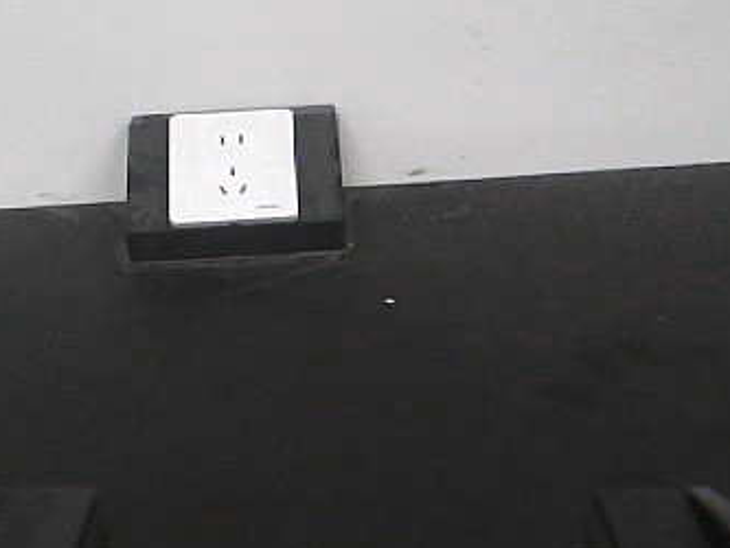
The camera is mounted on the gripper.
(1) Find the distance between the white socket at <235, 172> and the camera. A rough figure will do. Reply in plain English.
Solution: Somewhere near 73 cm.
(2) What's the depth of the surface at <663, 73> in this frame? A rough figure will do. Reply in plain English.
Solution: It's 77 cm away.
(3) What's the range from the camera to the surface at <382, 492>? A rough figure will do. Reply in plain English.
Solution: Maybe 54 cm.
(4) i need the depth for the surface at <689, 261>
A rough figure will do. Reply in plain English.
Solution: It's about 70 cm away.
(5) At what distance from the camera does the surface at <189, 189> appear? A rough figure will do. Reply in plain English.
Solution: About 72 cm from the camera.
(6) i need the depth for the surface at <441, 292>
A rough figure will do. Reply in plain English.
Solution: 68 cm.
